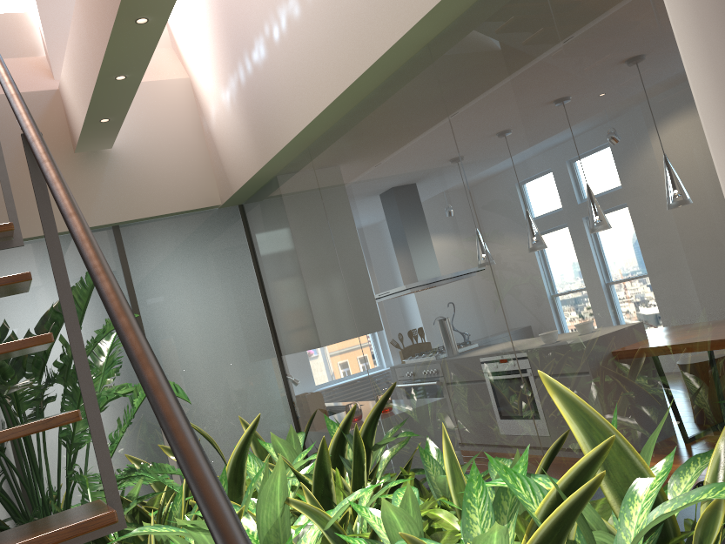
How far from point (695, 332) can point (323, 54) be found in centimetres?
187

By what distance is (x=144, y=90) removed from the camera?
15.2 ft

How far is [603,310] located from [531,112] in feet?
2.08

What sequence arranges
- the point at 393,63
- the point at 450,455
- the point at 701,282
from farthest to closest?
1. the point at 393,63
2. the point at 450,455
3. the point at 701,282

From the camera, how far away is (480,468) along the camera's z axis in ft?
9.92

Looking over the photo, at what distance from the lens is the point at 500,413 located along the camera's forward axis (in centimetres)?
282

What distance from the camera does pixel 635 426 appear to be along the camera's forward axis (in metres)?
2.23

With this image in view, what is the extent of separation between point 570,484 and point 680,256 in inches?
29.8

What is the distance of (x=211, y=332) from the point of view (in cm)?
466

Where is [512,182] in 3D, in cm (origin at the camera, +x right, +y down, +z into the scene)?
(49, -29, 249)

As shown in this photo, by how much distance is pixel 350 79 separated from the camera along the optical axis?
2.99 metres

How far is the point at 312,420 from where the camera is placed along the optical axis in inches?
173

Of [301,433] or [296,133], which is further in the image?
[301,433]

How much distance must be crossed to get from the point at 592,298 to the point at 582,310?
63mm

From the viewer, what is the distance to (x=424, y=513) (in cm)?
253

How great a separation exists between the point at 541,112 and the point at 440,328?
1.07 m

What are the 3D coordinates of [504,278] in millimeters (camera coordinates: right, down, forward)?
(486, 24, 2633)

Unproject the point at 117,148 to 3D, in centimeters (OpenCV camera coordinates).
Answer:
(-143, -72, 451)

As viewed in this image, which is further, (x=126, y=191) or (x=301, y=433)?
(x=126, y=191)

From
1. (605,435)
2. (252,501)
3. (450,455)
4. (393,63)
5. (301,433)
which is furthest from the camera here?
(301,433)

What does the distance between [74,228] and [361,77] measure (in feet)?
6.70

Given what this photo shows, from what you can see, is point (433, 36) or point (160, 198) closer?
point (433, 36)

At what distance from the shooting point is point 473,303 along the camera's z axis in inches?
111
